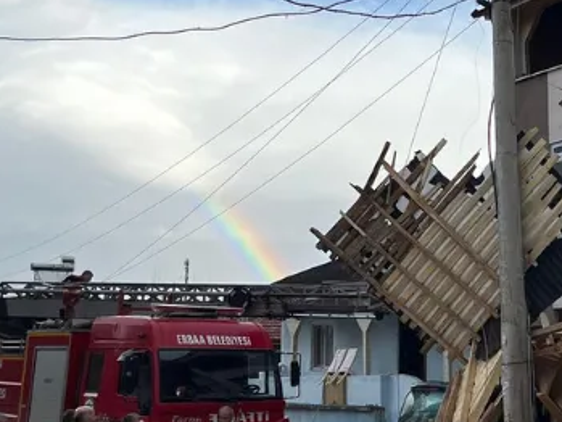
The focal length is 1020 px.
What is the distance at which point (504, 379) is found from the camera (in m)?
8.94

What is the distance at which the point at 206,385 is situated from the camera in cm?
1362

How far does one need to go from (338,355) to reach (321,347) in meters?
1.85

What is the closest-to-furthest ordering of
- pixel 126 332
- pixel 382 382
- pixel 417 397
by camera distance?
pixel 126 332 < pixel 417 397 < pixel 382 382

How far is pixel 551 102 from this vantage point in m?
17.9

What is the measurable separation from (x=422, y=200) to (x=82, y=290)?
7.58m

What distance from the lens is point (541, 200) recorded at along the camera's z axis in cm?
986

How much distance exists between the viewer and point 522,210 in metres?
9.55

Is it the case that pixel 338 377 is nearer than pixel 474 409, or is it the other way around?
pixel 474 409

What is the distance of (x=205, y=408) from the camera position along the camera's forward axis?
13378 millimetres

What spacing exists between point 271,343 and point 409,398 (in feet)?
12.5

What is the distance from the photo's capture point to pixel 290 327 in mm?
28590

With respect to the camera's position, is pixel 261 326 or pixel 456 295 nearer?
pixel 456 295

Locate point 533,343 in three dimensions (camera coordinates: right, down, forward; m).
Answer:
(2.64, 1.40, 10.46)

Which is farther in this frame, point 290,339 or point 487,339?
point 290,339

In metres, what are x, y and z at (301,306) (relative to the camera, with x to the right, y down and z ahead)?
(0.54, 2.37, 25.42)

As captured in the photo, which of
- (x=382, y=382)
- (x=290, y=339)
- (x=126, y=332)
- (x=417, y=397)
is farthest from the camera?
(x=290, y=339)

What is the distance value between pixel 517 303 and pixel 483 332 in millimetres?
2053

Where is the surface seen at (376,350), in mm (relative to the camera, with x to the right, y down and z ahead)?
(2387, 3490, 25524)

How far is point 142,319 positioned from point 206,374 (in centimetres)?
112

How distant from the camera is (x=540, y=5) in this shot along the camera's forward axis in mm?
18748

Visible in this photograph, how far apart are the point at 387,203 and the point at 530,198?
211 cm

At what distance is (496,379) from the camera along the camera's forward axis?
10.5m
